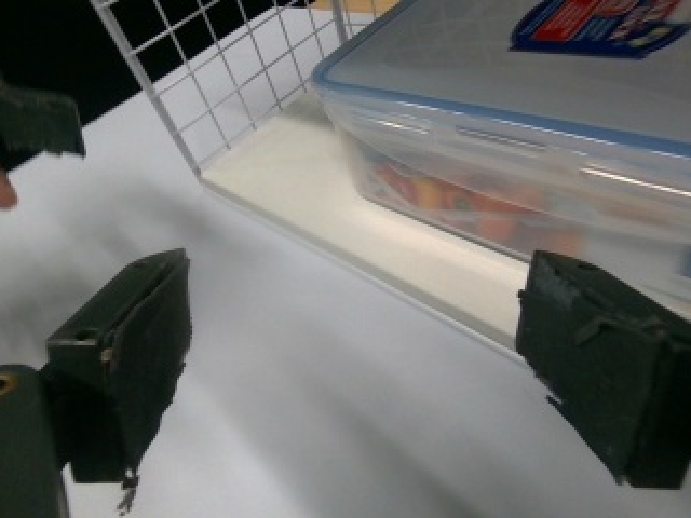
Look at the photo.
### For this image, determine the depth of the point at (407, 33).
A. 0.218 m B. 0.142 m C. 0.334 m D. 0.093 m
A

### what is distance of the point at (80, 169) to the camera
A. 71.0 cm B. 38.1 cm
B

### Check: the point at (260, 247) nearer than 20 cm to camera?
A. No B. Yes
A

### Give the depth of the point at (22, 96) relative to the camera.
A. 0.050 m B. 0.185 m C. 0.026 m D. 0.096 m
B

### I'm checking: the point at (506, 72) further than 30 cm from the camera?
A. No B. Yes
A

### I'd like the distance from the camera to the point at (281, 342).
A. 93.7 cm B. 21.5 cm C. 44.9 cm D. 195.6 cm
B

